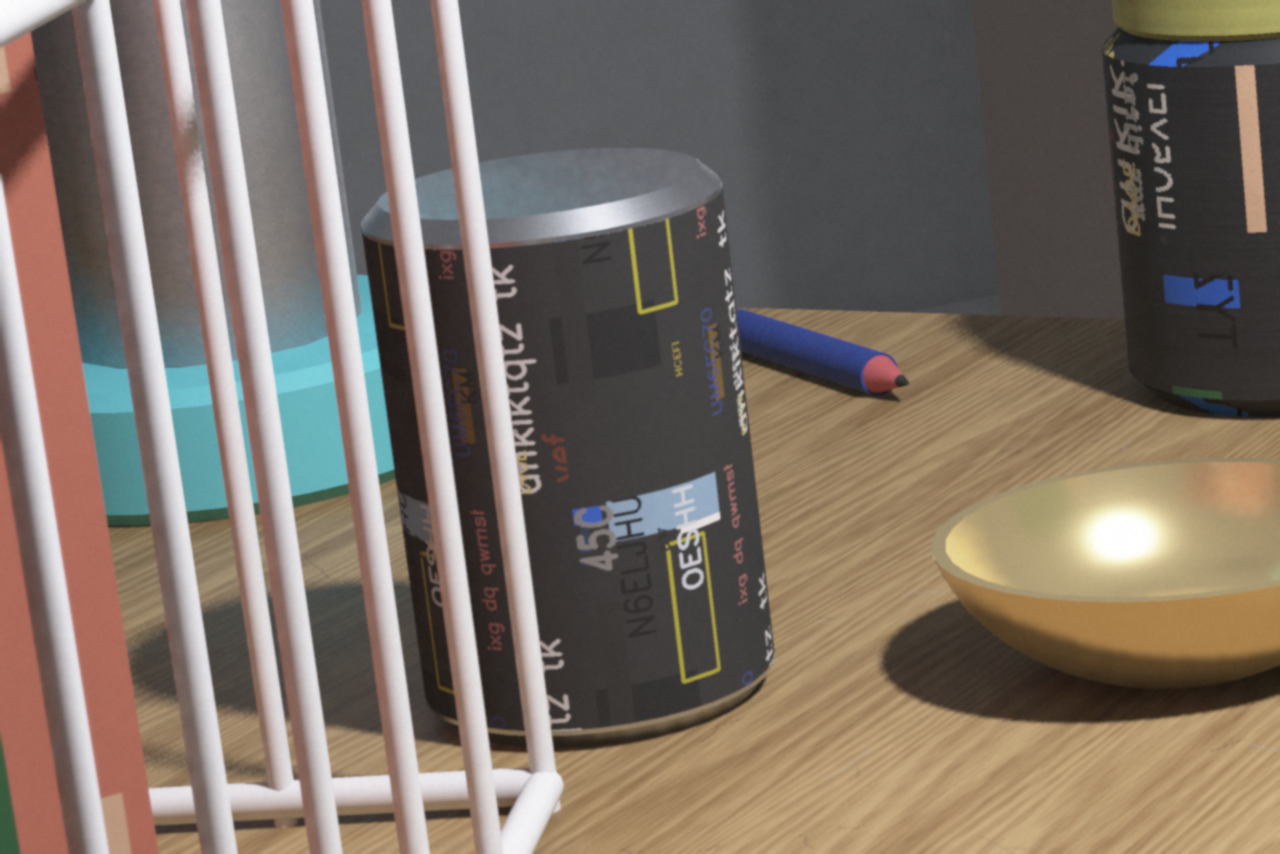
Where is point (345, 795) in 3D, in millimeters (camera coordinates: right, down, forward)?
(-57, 72, 751)

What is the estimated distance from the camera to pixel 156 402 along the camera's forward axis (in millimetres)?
516

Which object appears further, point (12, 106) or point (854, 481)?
point (854, 481)

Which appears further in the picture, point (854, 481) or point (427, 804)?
point (854, 481)

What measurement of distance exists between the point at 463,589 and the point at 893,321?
17.33 inches

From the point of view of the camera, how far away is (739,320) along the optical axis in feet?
3.557

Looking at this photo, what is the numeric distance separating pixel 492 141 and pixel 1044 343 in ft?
10.155

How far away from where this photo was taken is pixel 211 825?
531mm

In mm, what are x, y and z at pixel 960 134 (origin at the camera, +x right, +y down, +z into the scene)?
(357, -326, 4303)

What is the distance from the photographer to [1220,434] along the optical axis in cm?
95.2

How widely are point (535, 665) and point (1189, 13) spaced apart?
0.292m

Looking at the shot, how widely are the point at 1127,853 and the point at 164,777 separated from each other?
0.692ft

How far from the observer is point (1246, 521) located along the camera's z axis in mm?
825

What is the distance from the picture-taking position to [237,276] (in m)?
0.564

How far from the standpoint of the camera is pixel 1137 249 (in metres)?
0.972

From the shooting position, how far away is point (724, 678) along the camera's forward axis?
0.786 meters
